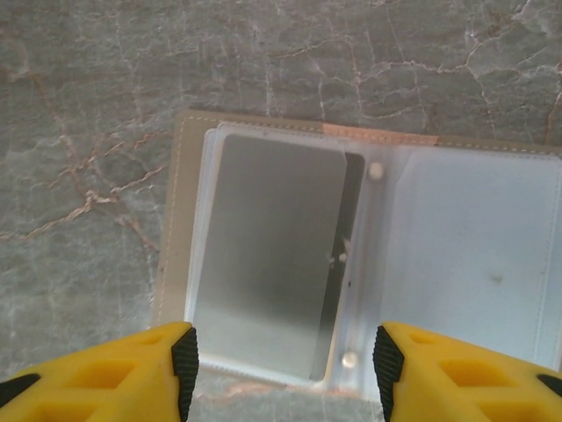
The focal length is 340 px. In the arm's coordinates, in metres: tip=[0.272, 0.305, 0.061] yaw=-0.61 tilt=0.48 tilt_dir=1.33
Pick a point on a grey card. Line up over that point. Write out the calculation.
Grey card: pixel (264, 255)
Spot straight below the gripper: (303, 300)
Gap right in the picture ~ -0.015 m
Gap up in the picture ~ 0.018 m
Picture right, in the arm's axes = (cos(yaw), sin(yaw)) = (cos(-0.61), sin(-0.61)) = (0.820, -0.573)
Picture up, in the arm's axes = (-sin(yaw), cos(yaw)) = (0.573, 0.820)
Move = gap right * picture right + gap up * picture up = -0.015 * (0.820, -0.573) + 0.018 * (0.573, 0.820) = (-0.002, 0.023) m
Target = tip + move = (0.272, 0.305) + (-0.002, 0.023) = (0.270, 0.328) m
Length of the move = sqrt((-0.002)**2 + 0.023**2) = 0.023 m
Lined up to begin with (within 0.02 m)? 0.023 >= 0.02, so no
